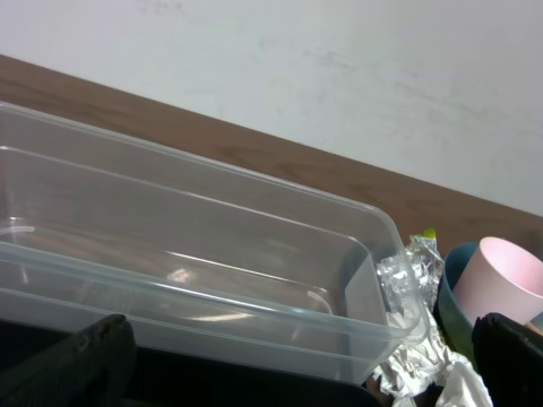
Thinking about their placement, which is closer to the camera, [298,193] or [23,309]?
[23,309]

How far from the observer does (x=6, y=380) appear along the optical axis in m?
0.066

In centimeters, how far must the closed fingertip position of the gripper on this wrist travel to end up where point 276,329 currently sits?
10.8

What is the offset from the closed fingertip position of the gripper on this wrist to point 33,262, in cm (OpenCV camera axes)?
(-11.4, -0.7, 7.9)

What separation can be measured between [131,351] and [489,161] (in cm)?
67.2

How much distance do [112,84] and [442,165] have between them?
21.79 inches

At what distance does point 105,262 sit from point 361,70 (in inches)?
17.14

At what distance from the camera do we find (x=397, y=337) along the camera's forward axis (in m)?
0.194

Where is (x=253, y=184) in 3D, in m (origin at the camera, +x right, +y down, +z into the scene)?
(-0.013, -0.015, 0.291)

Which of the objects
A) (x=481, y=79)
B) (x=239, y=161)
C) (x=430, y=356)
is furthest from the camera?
(x=481, y=79)

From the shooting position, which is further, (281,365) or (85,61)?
(85,61)

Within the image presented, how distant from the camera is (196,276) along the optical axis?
0.316 metres

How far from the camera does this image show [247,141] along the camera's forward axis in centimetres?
55.8

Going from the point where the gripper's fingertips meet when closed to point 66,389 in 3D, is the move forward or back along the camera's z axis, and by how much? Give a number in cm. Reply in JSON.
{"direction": "back", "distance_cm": 2.0}

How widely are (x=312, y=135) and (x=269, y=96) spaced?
0.307 feet

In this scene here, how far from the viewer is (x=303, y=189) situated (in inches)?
11.52

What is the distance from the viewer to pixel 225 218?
1.012 ft

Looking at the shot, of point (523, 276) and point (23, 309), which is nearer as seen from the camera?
point (23, 309)

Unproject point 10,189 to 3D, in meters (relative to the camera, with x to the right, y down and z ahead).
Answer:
(-0.199, -0.011, 0.297)

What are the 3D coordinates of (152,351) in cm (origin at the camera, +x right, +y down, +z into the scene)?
(-6.6, 8.2, 21.0)

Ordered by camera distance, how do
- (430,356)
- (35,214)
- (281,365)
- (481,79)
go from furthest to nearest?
(481,79), (35,214), (430,356), (281,365)

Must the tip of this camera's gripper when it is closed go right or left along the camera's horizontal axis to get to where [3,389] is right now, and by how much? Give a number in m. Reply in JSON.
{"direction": "left", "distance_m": 0.051}

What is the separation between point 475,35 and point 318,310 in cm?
46.2

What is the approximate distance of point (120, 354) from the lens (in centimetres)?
9.5

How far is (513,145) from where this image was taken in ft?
1.954

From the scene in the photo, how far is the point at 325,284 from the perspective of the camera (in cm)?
33.7

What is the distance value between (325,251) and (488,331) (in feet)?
0.779
